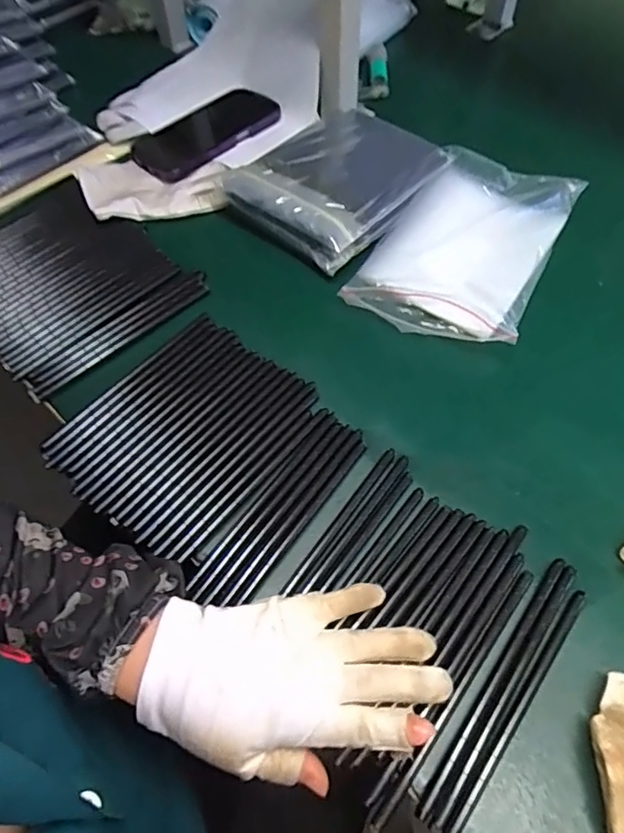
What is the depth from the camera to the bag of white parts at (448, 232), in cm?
51.8
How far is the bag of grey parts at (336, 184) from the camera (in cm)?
54.9
